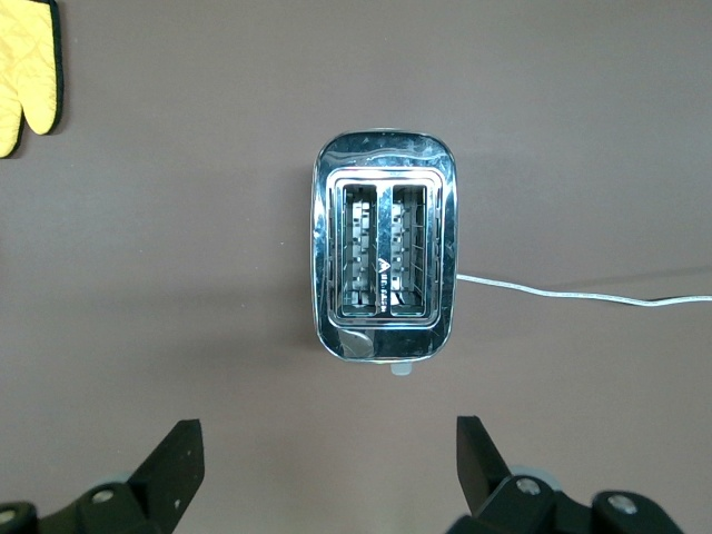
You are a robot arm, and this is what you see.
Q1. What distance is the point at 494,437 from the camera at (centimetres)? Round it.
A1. 67 centimeters.

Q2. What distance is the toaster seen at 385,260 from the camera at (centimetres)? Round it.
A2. 46 centimeters.

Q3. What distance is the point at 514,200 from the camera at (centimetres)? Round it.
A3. 63 centimeters.

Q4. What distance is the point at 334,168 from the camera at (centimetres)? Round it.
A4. 44 centimeters.

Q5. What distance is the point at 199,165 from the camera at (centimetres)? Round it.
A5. 62 centimeters.

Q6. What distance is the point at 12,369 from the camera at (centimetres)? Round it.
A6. 65 centimeters.

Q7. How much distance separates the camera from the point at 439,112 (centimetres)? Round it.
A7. 61 centimeters.

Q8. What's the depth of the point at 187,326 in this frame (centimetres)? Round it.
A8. 65 centimeters.

